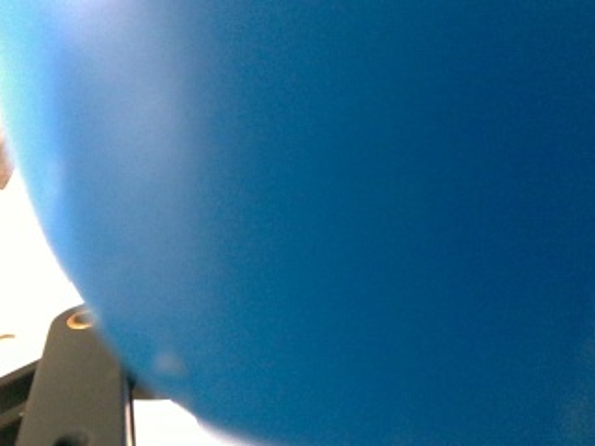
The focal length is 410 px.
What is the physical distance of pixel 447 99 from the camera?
0.155 feet

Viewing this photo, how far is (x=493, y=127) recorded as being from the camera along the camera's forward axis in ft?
0.16

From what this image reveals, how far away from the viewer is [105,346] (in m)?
0.07

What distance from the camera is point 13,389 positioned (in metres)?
0.07

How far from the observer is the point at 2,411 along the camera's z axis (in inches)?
2.62

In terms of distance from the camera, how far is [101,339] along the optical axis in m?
0.07

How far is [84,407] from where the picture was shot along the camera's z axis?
0.06 metres

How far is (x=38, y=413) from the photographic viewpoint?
5.6 centimetres

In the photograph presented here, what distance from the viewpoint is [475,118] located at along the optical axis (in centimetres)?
4.8
